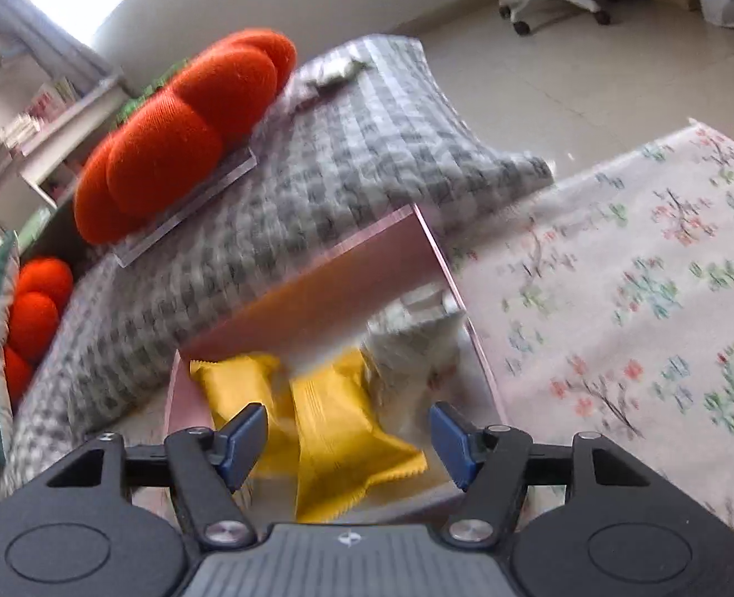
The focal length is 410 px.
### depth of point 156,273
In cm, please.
41.0 cm

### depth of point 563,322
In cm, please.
23.1 cm

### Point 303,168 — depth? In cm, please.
36.6 cm

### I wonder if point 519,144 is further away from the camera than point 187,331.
yes

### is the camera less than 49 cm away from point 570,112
no

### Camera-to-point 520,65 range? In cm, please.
112.3 cm

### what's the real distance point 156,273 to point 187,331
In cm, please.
9.3 cm

